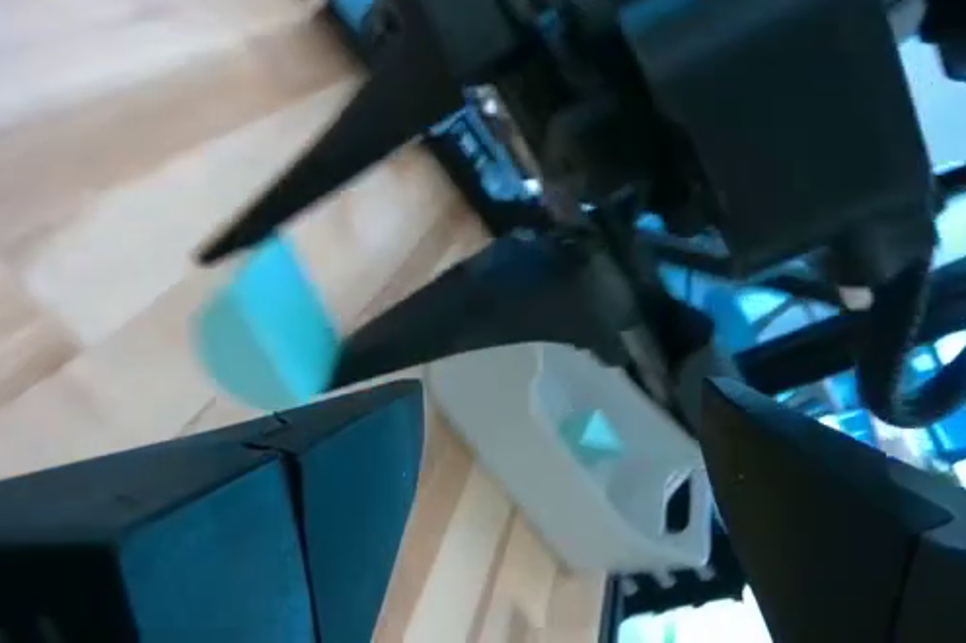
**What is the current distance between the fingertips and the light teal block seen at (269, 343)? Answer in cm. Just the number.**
7.2

